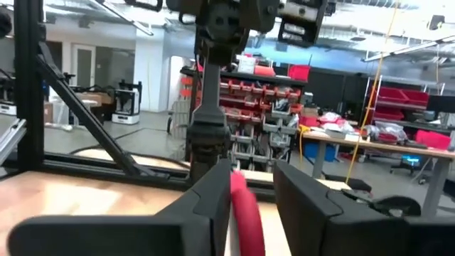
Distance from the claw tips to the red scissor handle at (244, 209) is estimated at 25 millimetres.
